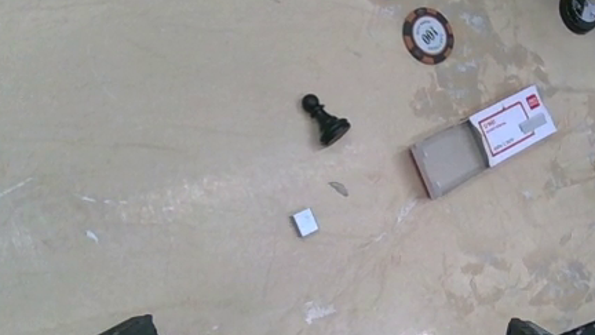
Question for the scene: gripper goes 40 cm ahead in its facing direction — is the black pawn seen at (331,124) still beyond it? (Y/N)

N.

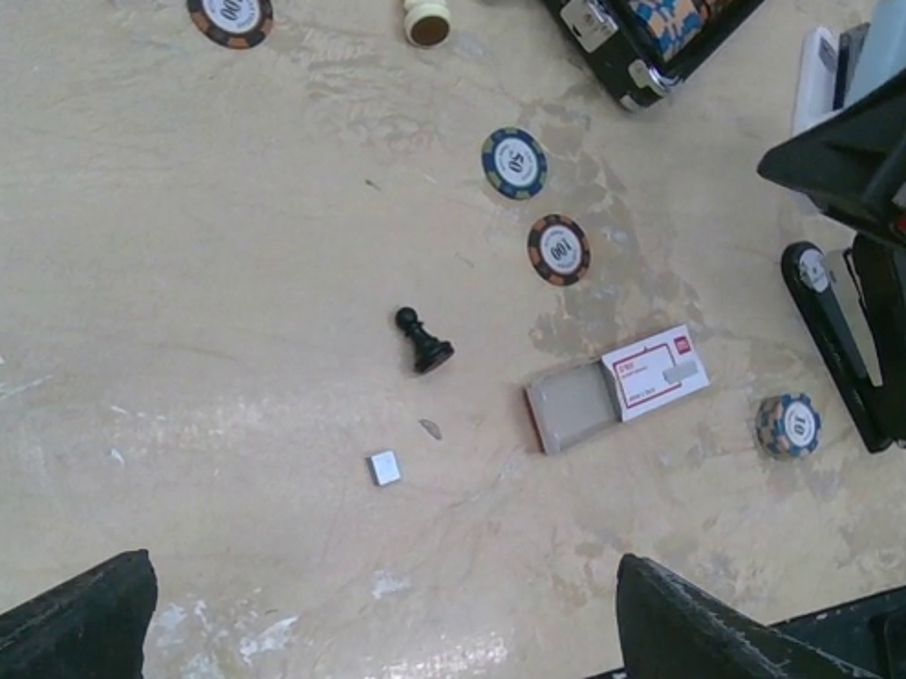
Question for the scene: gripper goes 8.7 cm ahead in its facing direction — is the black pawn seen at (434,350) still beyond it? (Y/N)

Y.

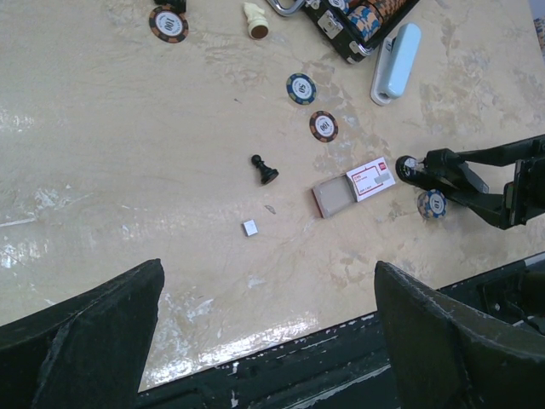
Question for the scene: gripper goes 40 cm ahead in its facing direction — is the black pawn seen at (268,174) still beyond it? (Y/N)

N.

